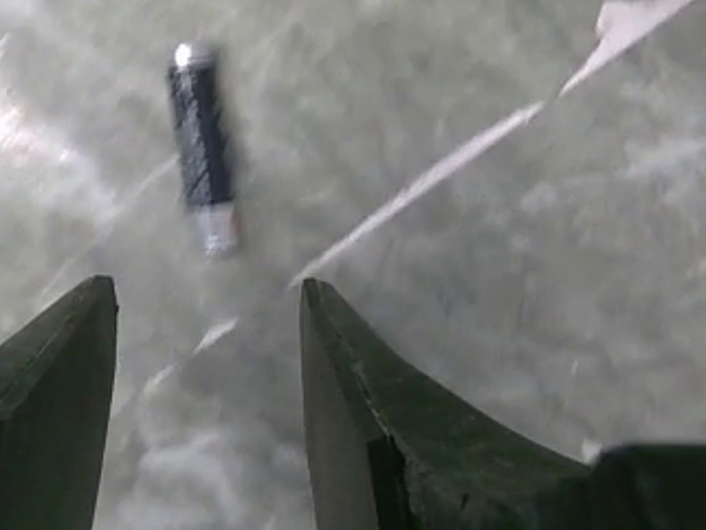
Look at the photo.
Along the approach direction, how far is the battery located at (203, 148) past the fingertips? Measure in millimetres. 41 millimetres
